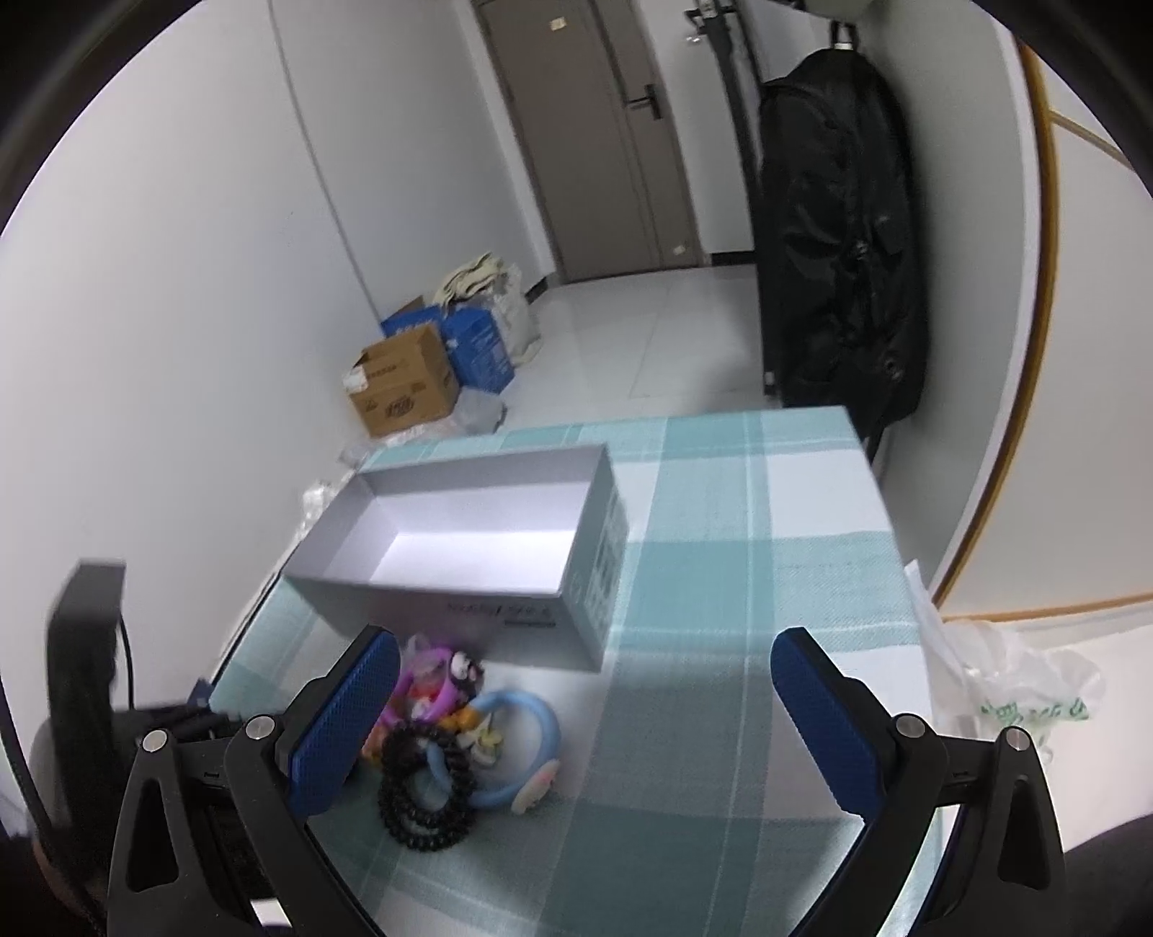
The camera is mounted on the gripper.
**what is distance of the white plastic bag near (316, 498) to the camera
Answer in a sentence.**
From the lens, the white plastic bag near (316, 498) is about 0.968m away.

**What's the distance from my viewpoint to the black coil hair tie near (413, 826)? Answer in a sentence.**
The black coil hair tie near (413, 826) has a depth from the camera of 0.149m.

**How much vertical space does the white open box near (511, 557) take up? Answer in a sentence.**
In this pose, the height of the white open box near (511, 557) is 0.061m.

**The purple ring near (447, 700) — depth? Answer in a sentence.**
The purple ring near (447, 700) has a depth from the camera of 0.179m.

